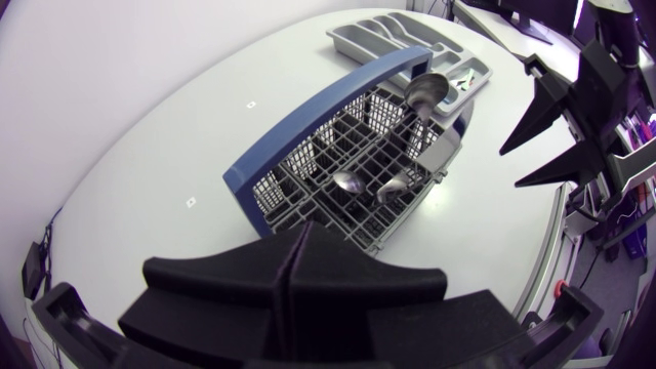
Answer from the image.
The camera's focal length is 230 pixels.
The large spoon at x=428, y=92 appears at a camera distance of 18 centimetres.
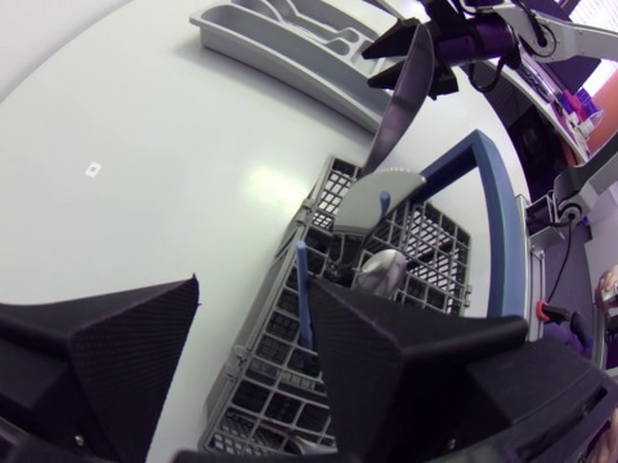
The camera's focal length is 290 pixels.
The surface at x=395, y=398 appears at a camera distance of 5 centimetres.
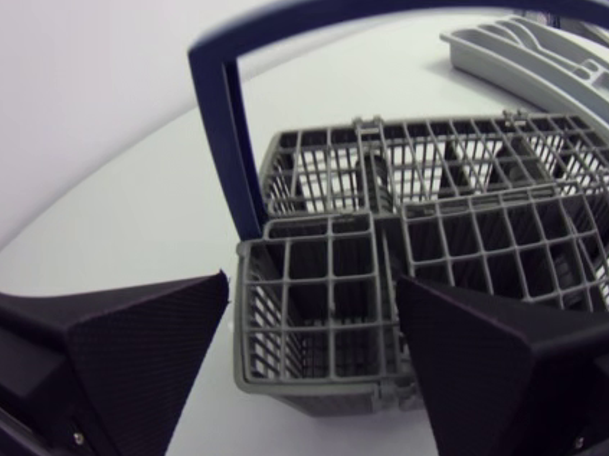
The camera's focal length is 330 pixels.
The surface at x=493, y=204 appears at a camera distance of 13 centimetres.
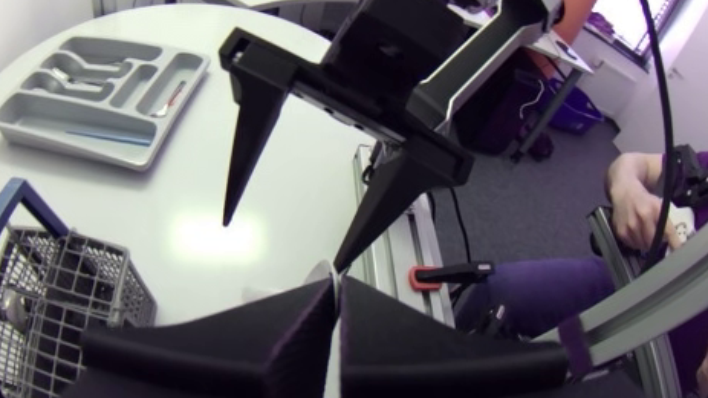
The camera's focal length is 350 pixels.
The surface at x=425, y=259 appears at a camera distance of 41 centimetres.
